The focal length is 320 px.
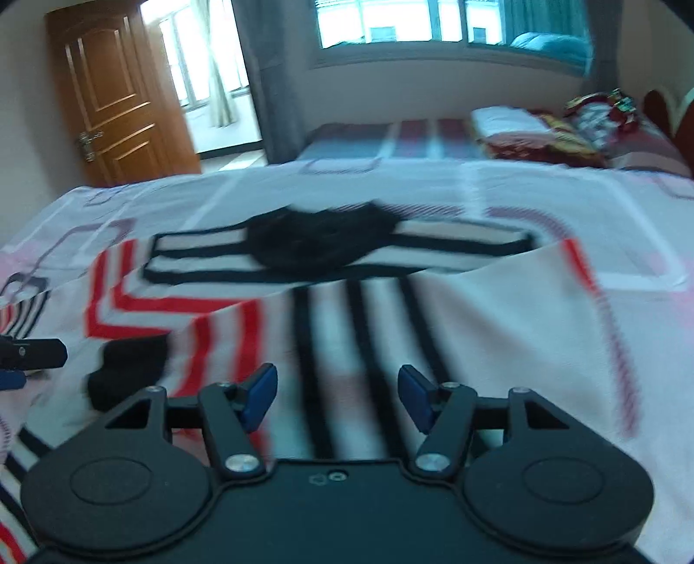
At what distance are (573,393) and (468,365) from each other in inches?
2.68

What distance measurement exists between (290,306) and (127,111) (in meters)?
2.272

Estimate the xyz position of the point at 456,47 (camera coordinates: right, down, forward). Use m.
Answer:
(0.631, -1.373, 1.311)

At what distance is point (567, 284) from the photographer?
0.199 m

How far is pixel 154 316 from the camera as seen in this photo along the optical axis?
254 millimetres

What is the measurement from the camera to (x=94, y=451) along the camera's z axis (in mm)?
49

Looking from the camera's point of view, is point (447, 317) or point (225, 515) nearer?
point (225, 515)

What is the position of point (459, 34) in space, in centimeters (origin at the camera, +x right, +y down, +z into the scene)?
(67.1, -149.4, 129.8)

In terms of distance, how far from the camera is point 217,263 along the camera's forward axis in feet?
0.980

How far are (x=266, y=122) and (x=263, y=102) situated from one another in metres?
0.130

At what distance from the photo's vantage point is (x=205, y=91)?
307.4 cm

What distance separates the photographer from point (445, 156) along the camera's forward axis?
1.187 meters

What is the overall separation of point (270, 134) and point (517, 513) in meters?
2.034

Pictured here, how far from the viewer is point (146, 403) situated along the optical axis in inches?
3.01

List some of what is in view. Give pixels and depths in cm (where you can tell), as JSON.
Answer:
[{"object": "window", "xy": [433, 26]}, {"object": "bed sheet", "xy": [564, 195], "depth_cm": 31.8}, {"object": "brown door", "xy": [116, 100], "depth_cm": 141.1}]

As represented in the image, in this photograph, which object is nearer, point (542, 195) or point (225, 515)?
point (225, 515)

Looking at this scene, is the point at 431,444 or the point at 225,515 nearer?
the point at 225,515

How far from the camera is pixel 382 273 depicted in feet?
0.829
